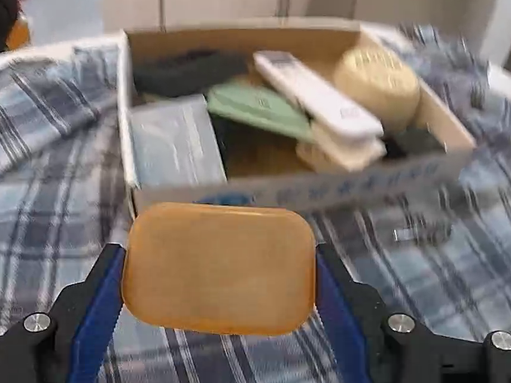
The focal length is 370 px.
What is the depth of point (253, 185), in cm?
18.6
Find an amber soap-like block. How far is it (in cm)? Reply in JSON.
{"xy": [219, 268], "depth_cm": 10.7}
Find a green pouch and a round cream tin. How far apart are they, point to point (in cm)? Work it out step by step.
Green pouch: at (257, 110), depth: about 23.4 cm
Round cream tin: at (377, 87), depth: about 25.0 cm
Difference across the image: about 9.5 cm
Depth difference = 25.0 - 23.4 = 1.6 cm
Straight-line distance = sqrt(difference across the image^2 + depth difference^2) = sqrt(9.5^2 + 1.6^2) = 9.6 cm
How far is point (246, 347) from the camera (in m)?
0.16
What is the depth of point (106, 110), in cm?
28.5
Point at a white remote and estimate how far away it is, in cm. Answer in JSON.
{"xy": [318, 100], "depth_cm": 25.1}
